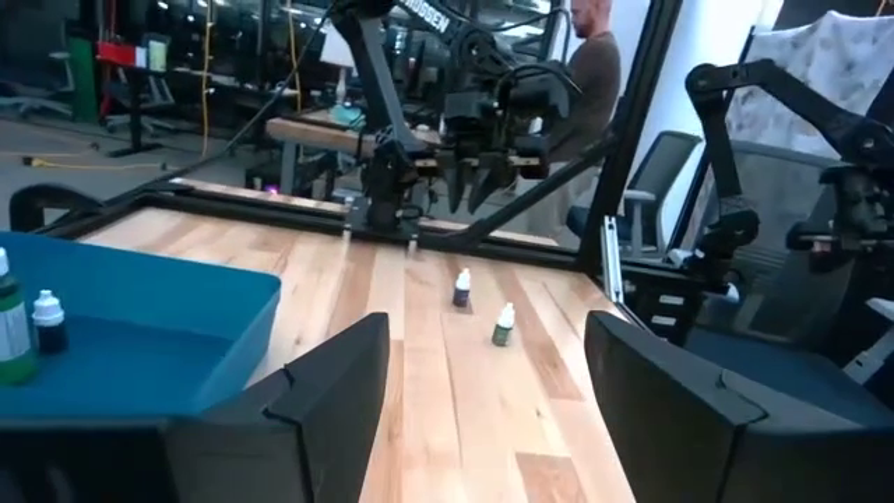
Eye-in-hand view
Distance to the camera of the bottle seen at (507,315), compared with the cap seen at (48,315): farther.
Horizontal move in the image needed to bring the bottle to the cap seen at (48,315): left.
